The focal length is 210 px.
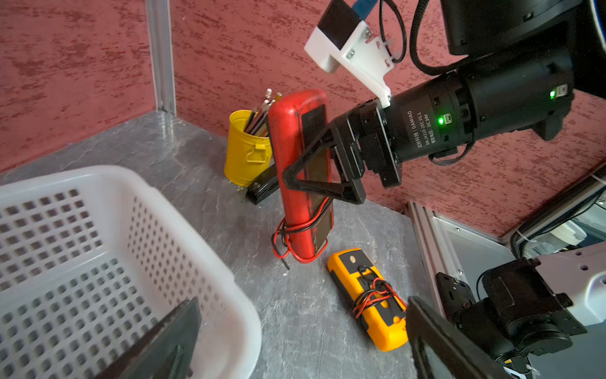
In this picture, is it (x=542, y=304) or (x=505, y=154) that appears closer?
(x=542, y=304)

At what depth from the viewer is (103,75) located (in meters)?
0.42

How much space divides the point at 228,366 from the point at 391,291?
24.0 cm

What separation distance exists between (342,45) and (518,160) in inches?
22.17

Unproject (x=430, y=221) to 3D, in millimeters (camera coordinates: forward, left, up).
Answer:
(564, -344, -83)

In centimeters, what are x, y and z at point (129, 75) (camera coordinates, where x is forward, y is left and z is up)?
(47.6, 38.4, 23.7)

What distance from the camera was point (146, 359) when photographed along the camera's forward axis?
0.07 metres

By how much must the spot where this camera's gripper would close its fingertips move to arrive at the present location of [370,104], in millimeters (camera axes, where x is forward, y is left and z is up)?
(66, -52, 109)

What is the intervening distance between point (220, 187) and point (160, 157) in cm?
13.5

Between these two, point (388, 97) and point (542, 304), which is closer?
point (388, 97)

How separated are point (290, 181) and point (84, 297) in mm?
261

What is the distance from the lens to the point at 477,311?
1.059 ft

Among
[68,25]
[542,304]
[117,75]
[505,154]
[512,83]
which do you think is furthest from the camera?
[505,154]

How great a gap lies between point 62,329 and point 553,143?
0.85m

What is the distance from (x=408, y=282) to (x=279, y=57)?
1.694 ft

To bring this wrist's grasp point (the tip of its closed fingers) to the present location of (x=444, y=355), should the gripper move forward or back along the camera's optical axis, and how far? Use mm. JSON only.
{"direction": "back", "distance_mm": 25}

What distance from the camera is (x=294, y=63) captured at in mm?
480

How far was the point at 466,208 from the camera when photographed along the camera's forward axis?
1.903 feet

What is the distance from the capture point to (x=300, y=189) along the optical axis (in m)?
0.20

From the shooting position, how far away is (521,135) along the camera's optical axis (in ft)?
1.52

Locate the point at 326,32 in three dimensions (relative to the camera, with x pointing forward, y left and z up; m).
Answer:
(0.179, -0.021, 0.123)

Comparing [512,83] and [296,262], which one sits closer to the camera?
[512,83]

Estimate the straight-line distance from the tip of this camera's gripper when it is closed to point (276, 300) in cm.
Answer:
23.4

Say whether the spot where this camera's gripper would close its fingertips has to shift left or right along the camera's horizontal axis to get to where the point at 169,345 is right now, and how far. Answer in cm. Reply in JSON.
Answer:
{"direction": "left", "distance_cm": 4.7}

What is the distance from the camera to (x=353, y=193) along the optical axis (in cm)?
17.4

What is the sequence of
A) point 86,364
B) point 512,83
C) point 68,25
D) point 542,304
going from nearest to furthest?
point 512,83 → point 86,364 → point 542,304 → point 68,25

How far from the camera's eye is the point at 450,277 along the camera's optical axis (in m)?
0.43
